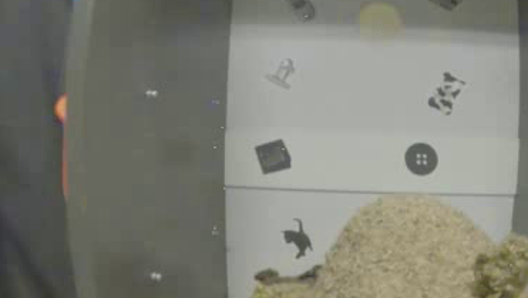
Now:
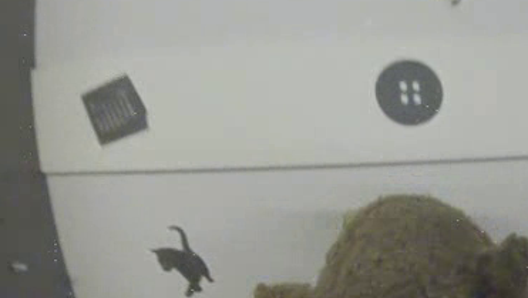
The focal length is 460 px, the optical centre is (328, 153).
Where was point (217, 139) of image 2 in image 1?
[325, 174]
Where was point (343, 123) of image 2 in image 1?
[387, 172]
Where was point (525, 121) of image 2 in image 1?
[482, 176]
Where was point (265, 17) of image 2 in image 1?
[354, 117]
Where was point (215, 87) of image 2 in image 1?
[327, 149]
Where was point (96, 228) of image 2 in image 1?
[251, 216]
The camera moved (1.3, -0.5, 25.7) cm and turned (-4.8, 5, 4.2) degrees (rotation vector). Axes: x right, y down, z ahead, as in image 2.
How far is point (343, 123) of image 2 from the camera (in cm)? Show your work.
Same point in image 1: (387, 172)
Lens distortion: small
Without the rotation = (387, 172) rotated by (4.8, -5, -4.2) degrees = (346, 131)
Shift in y = 131 − 123 = 8 px, too small to triangulate
Estimated depth ≈ 23.7 cm
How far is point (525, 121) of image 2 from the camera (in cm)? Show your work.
Same point in image 1: (482, 176)
Lens distortion: too large to triangulate
Estimated depth ≈ 24.0 cm
